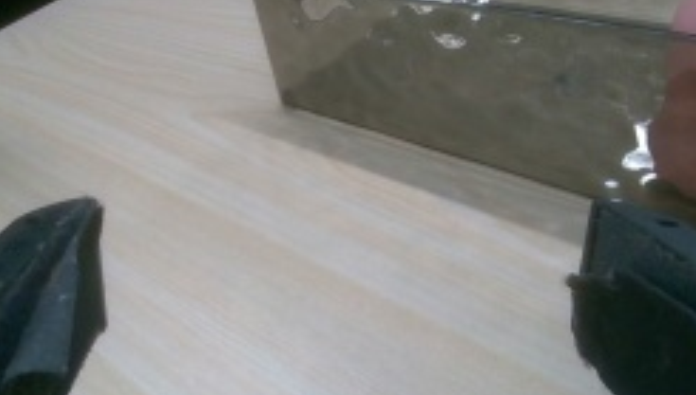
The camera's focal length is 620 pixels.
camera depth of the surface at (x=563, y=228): 9.6 in
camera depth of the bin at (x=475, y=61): 9.4 in
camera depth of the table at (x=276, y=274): 9.8 in
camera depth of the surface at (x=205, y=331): 9.2 in
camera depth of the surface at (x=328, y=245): 10.1 in
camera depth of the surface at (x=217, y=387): 8.4 in
